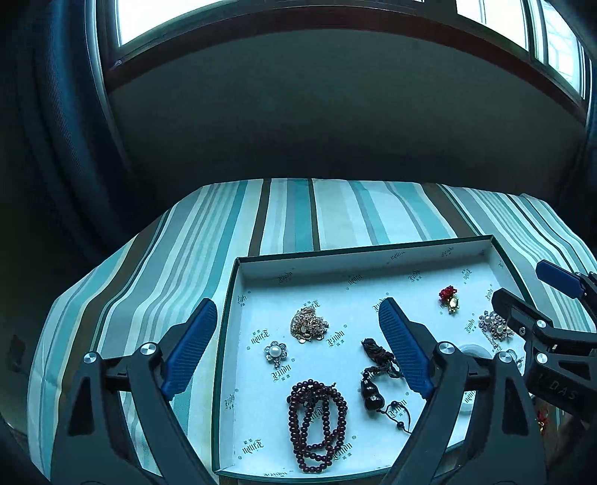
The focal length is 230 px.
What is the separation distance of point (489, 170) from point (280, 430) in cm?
93.9

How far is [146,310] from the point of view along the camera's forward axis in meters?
0.234

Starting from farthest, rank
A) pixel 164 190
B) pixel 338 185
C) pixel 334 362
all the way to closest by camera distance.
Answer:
pixel 164 190, pixel 338 185, pixel 334 362

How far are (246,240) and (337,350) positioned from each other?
20.8 cm

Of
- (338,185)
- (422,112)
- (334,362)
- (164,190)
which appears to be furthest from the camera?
(164,190)

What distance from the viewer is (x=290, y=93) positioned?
0.505 meters

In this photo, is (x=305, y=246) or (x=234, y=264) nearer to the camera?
(x=234, y=264)

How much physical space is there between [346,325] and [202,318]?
6.05 inches

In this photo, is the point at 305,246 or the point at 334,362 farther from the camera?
the point at 305,246

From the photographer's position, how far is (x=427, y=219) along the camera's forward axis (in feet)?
1.053

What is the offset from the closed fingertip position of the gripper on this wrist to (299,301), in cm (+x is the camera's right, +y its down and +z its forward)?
(0.1, 2.7, 10.6)

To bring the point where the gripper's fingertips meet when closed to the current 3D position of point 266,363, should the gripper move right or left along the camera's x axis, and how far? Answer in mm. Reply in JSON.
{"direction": "left", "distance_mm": 29}

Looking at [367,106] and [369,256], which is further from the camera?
[367,106]

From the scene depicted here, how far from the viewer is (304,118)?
554 mm

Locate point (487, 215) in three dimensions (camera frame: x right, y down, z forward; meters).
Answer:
(0.370, -0.054, 0.336)

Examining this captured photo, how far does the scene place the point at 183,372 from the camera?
7.0 centimetres

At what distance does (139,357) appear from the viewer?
6.0 centimetres

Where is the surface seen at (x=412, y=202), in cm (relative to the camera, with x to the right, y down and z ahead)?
(19.8, -7.0, 36.2)

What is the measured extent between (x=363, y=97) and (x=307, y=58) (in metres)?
0.179

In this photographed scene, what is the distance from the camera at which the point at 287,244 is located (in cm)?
31.2

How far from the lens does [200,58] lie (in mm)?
418

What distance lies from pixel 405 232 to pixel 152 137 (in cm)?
74.9

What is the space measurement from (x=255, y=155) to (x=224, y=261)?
434 millimetres

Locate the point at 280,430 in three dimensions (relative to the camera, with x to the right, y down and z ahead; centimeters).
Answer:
(-1.5, 15.7, 14.3)

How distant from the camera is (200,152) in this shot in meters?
0.623

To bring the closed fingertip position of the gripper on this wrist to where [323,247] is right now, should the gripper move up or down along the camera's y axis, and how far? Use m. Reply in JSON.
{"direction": "up", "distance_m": 0.029}

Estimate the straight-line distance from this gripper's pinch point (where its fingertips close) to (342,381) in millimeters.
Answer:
104
